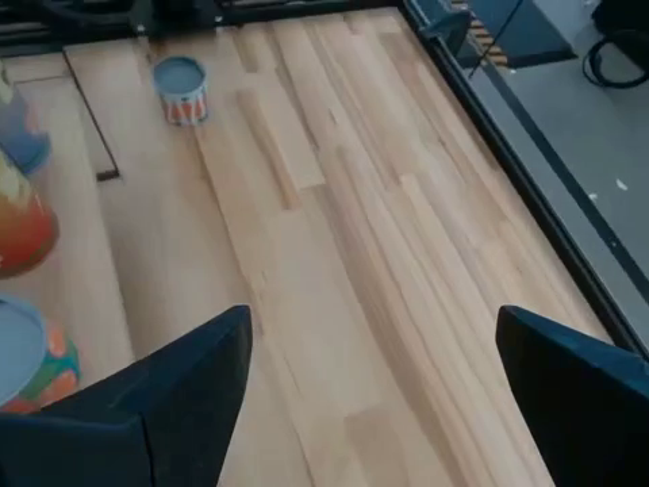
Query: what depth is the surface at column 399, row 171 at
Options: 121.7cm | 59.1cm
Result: 59.1cm
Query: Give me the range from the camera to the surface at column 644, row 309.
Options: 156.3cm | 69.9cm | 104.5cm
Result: 156.3cm
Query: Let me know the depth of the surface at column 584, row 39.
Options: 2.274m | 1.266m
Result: 2.274m
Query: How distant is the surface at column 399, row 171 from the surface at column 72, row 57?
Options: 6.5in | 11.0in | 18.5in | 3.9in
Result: 18.5in
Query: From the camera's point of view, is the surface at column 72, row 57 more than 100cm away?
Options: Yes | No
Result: No
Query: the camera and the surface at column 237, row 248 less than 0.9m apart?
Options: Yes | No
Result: Yes
